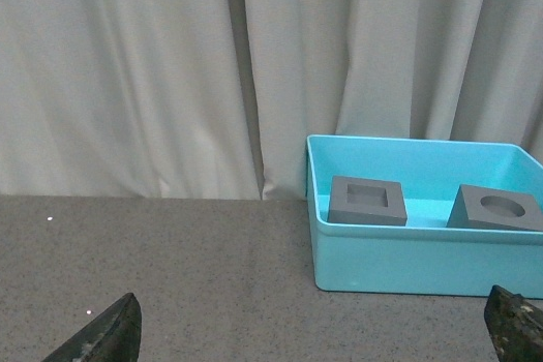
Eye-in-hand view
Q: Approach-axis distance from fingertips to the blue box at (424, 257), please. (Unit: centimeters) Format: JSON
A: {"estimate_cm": 29.2}
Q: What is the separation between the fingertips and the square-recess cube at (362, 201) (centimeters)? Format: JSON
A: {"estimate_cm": 43.1}
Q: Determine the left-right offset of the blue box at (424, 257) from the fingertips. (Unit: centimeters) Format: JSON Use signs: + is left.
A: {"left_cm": -16.0}
